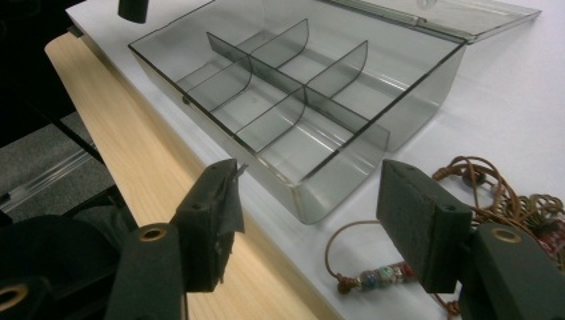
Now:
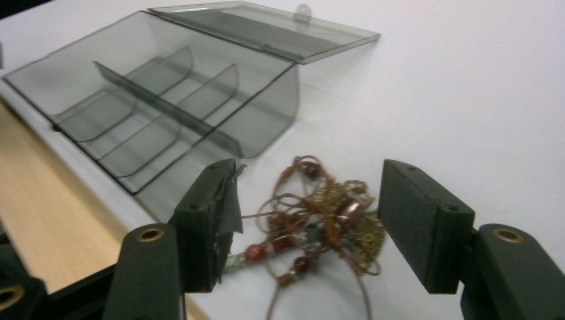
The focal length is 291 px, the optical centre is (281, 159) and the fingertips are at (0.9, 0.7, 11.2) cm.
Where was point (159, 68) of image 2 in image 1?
[273, 42]
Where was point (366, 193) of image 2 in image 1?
[562, 213]
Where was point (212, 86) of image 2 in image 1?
[338, 65]
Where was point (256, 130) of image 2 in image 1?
[400, 119]
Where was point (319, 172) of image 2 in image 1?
[486, 179]
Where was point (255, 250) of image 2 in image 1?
[407, 264]
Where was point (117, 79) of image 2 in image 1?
[231, 52]
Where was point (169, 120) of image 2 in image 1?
[291, 99]
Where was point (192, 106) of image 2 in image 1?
[318, 86]
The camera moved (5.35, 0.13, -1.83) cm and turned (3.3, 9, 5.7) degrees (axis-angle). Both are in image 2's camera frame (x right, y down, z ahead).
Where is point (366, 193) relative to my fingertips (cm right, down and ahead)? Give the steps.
Same point in image 1: (562, 213)
Lens distortion: small
Corrected for the turn = (562, 213) rotated by (-3.3, -9, -5.7) degrees = (491, 200)
Shift in x = 491 - 366 = 125 px
Pixels from centre = 491 - 281 = 210 px
Depth = (focal length * move right - pixels from centre * move ahead) / shift = (291 * 5.35 - 210 * (-1.83)) / 125 = (1556.85 - (-384.3)) / 125 = 1941.15 / 125 = 15.5 cm
Right of the camera = (x - centre x) * depth / focal length = (366 - 281) * 15.5 / 291 = 4.5 cm
Down from the camera = (y - centre y) * depth / focal length = (193 - 159) * 15.5 / 291 = 1.8 cm
Offset = (right, down, depth) - fingertips = (4.5, 1.8, 15.5) - (0.9, 0.7, 11.2) = (3.6, 1.1, 4.3) cm
Would closing now pinch that exact spot? no
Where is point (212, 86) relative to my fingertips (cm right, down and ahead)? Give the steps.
Same point in image 1: (338, 65)
Lens distortion: small
Corrected for the turn = (338, 65) rotated by (-3.3, -9, -5.7) degrees = (283, 82)
Shift in x = 283 - 212 = 71 px
Pixels from centre = 283 - 281 = 2 px
Depth = (focal length * move right - pixels from centre * move ahead) / shift = (291 * 5.35 - 2 * (-1.83)) / 71 = (1556.85 - (-3.66)) / 71 = 1560.51 / 71 = 22.0 cm
Right of the camera = (x - centre x) * depth / focal length = (212 - 281) * 22.0 / 291 = -5.2 cm
Down from the camera = (y - centre y) * depth / focal length = (86 - 159) * 22.0 / 291 = -5.5 cm
Offset = (right, down, depth) - fingertips = (-5.2, -5.5, 22.0) - (0.9, 0.7, 11.2) = (-6.1, -6.2, 10.8) cm
Would closing now pinch that exact spot? no
